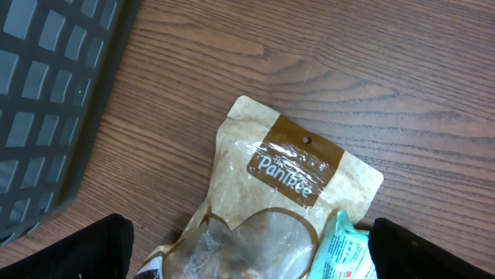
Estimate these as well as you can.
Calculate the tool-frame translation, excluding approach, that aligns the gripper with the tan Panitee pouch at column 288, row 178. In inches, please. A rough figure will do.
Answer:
1 inch right / 2 inches down
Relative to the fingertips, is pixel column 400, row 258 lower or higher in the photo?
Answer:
lower
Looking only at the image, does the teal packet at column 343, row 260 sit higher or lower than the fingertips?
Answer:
lower
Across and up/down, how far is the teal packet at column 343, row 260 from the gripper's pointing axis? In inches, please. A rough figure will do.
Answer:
3 inches right, 4 inches down
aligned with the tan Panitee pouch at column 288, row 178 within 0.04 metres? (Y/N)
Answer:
N
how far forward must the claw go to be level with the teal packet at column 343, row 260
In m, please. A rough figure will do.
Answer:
0.07 metres
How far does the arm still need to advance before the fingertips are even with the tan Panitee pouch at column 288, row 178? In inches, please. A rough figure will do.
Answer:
5 inches
